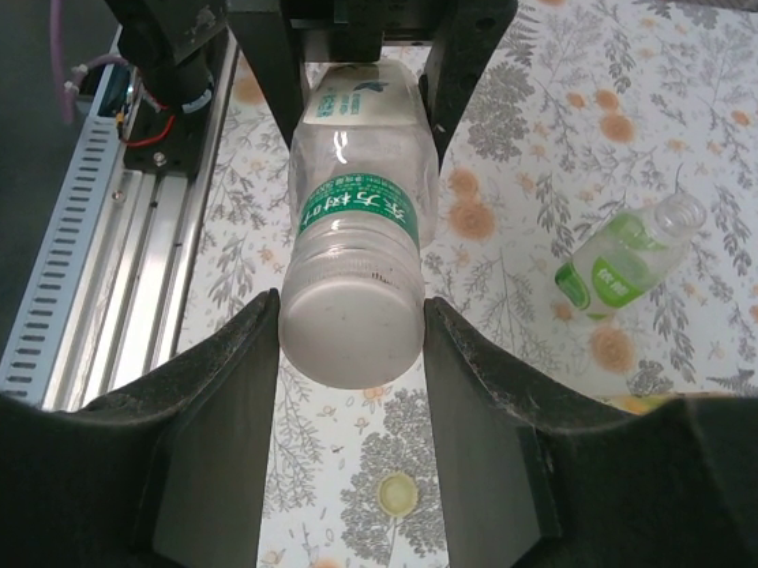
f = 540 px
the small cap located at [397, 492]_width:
0.031 metres.
